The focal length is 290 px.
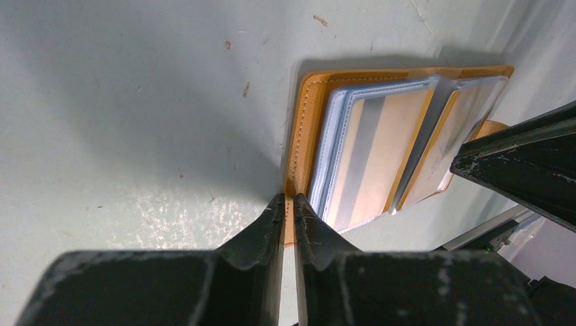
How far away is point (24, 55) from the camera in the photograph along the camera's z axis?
7.3 cm

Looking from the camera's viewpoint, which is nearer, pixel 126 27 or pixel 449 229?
pixel 126 27

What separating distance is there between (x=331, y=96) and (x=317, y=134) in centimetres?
1.9

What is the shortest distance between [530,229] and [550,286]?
22.1 centimetres

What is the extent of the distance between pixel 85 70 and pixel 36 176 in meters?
0.038

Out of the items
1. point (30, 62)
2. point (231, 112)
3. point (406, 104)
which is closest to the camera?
point (30, 62)

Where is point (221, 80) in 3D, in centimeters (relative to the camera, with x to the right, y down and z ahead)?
(-2.4, -2.9, 10.2)

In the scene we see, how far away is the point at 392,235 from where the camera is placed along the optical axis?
249 mm

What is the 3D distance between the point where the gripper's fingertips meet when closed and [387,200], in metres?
0.076

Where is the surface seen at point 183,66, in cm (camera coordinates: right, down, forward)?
(-3.4, -3.1, 9.3)

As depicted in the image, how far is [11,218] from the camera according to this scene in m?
0.093

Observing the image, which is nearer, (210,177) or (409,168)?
(210,177)

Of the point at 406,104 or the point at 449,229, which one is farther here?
the point at 449,229

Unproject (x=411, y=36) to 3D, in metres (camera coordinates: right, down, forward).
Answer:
(0.056, -0.059, 0.134)

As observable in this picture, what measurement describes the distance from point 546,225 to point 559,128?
59.8cm

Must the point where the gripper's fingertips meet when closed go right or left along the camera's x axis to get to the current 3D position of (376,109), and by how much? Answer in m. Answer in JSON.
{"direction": "right", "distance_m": 0.041}

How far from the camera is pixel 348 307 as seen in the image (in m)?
0.033

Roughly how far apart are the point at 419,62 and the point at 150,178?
13.6cm

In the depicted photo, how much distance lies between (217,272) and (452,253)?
0.095ft

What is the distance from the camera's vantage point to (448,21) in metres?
0.141

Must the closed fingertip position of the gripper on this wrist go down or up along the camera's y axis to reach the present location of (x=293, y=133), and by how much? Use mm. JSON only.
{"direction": "up", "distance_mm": 32}

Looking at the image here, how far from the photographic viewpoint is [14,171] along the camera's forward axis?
0.086 metres

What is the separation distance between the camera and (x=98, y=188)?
0.332ft

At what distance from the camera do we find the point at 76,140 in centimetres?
8.9

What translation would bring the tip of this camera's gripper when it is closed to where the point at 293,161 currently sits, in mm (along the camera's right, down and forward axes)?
(3, -20, -13)

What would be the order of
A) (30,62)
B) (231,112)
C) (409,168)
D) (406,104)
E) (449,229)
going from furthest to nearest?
(449,229), (409,168), (406,104), (231,112), (30,62)

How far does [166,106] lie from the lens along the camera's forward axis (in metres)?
0.097
